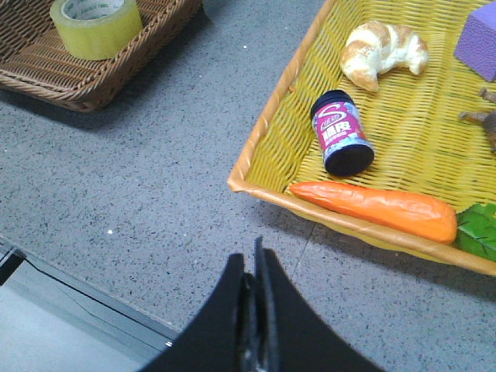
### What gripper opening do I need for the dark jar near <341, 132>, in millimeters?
Roughly 41 millimeters

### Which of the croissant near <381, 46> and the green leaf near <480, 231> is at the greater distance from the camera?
The croissant

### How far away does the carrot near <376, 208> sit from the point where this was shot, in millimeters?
Roughly 325 millimeters

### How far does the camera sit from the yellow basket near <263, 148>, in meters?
Roughly 0.352 meters

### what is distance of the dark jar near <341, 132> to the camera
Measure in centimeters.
Roughly 35.8 centimeters

